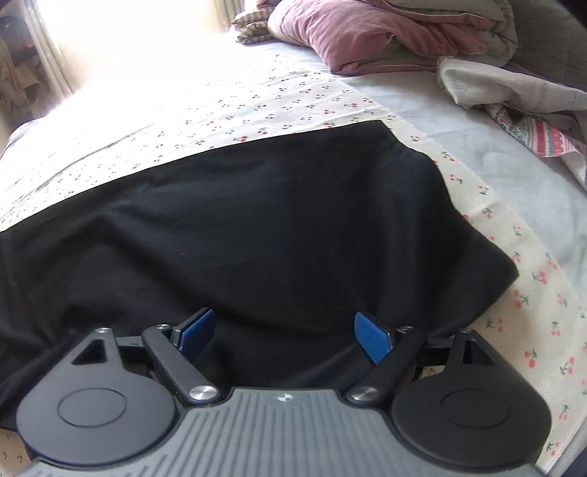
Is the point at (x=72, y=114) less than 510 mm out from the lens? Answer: No.
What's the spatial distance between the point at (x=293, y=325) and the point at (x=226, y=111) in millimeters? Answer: About 334 mm.
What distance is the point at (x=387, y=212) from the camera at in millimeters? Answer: About 192 mm.
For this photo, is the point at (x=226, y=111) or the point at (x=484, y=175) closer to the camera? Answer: The point at (x=484, y=175).
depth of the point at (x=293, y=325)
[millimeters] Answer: About 153 mm.
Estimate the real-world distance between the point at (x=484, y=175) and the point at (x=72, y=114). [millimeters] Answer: About 1215 mm.
